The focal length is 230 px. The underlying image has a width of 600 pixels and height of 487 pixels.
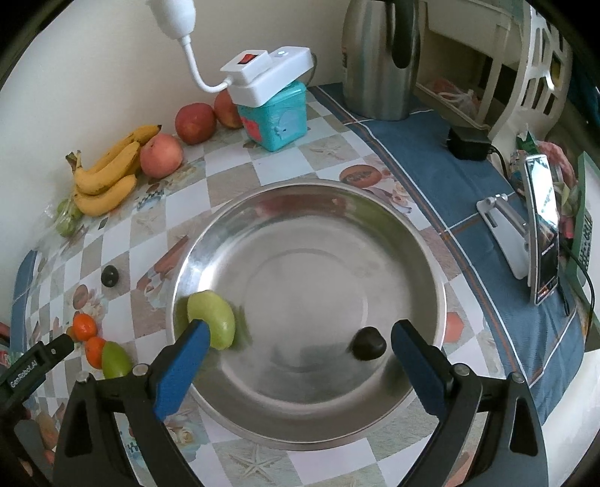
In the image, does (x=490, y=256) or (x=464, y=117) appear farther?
(x=464, y=117)

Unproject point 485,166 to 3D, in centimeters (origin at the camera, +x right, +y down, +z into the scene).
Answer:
(29.7, -14.4, 25.4)

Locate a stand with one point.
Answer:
(500, 235)

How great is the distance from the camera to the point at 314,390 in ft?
0.544

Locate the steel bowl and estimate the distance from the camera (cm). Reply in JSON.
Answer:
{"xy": [375, 210], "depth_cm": 20.3}

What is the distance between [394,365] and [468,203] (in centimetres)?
21.7

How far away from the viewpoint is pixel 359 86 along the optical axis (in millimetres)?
292

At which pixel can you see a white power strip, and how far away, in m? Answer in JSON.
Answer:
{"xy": [266, 82], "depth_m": 0.195}

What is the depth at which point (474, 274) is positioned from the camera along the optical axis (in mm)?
190

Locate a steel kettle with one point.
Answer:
(379, 56)

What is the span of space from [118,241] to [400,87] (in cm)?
49.1

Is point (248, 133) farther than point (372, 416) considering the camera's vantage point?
Yes

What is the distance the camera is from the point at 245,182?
272 millimetres

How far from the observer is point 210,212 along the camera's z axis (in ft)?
0.843

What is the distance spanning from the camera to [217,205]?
26.0cm

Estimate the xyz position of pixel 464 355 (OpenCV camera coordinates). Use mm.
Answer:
(153, 90, 158)

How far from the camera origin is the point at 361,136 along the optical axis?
0.292m

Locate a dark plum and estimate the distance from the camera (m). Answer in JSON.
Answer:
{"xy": [369, 343], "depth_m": 0.164}

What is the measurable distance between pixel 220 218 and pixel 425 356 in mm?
205

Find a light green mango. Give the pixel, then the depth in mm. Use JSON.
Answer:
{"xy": [216, 318], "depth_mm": 171}

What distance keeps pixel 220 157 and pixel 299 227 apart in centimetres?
18.2

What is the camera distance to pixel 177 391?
0.069 meters

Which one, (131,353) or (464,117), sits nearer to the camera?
(131,353)
